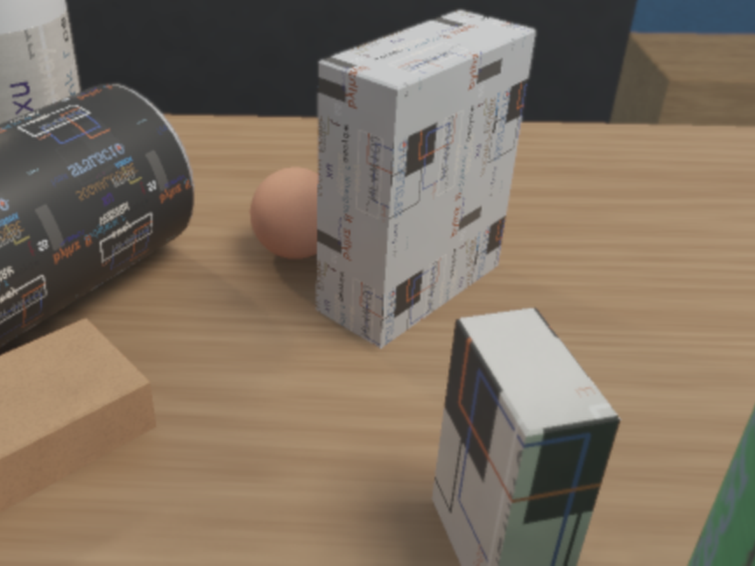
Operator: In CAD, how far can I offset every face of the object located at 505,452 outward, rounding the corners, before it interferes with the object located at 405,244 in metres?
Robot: approx. 0.071 m
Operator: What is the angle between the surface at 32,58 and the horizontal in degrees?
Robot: approx. 90 degrees
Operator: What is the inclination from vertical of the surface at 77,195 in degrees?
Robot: approx. 32 degrees
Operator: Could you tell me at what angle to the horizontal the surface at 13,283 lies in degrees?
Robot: approx. 84 degrees
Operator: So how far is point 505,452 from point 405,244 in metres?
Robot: approx. 0.113 m
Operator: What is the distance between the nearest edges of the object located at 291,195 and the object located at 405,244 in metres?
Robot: approx. 0.018 m
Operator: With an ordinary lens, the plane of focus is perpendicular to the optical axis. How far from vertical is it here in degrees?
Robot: approx. 36 degrees
